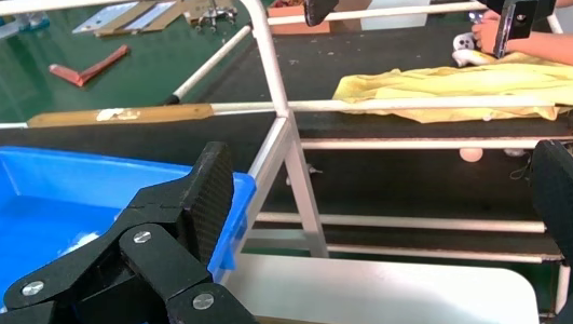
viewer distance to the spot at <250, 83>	144 cm.
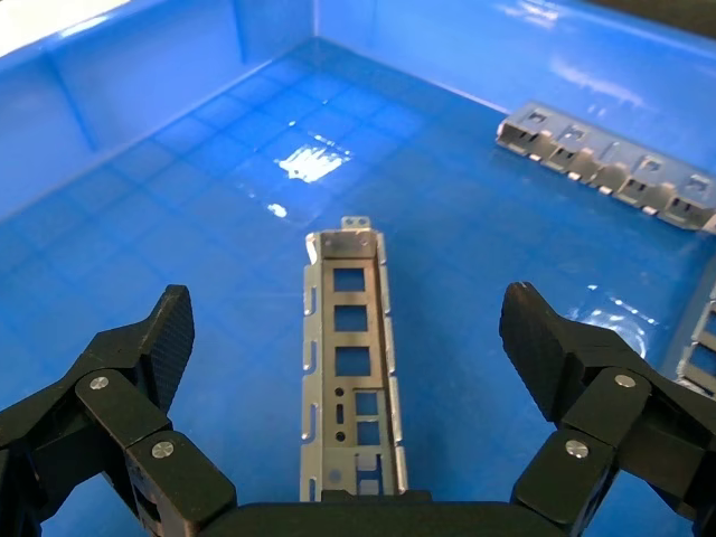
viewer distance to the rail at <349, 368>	20 cm.
